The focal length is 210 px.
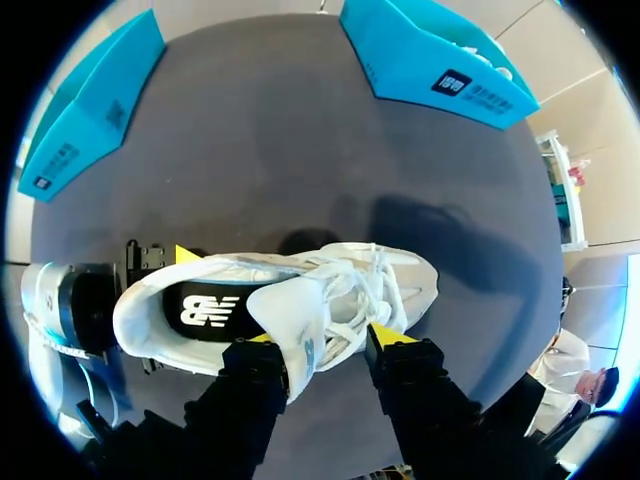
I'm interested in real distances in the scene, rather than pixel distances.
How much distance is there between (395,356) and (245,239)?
18.3 centimetres

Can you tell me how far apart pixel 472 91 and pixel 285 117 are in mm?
303

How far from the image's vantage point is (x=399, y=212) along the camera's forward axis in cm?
24.6

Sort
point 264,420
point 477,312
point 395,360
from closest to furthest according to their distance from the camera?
point 264,420
point 395,360
point 477,312

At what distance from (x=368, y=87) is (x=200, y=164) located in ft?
0.86

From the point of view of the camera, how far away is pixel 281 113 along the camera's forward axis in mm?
224

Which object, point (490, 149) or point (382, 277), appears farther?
point (490, 149)

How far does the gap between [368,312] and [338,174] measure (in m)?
0.16

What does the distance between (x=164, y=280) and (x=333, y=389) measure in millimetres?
218

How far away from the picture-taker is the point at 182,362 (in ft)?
0.35

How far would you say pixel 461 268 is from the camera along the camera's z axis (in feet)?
0.86

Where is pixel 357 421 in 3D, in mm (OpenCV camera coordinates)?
(32, 244, 216)

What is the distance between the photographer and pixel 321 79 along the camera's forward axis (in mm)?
240

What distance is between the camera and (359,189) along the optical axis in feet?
0.78

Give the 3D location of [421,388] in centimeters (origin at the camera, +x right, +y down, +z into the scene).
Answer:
(3.3, 5.4, 6.2)

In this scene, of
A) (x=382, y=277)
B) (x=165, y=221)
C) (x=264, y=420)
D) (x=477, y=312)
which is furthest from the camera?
(x=477, y=312)

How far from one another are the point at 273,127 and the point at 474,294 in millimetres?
368

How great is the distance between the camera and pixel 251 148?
0.21 metres

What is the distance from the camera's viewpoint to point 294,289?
12.0cm

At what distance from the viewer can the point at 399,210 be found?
24.7 centimetres

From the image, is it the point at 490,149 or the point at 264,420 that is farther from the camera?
the point at 490,149

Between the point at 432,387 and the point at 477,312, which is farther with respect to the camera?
the point at 477,312

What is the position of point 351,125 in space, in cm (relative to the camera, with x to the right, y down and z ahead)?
(2.3, -15.7, 24.2)
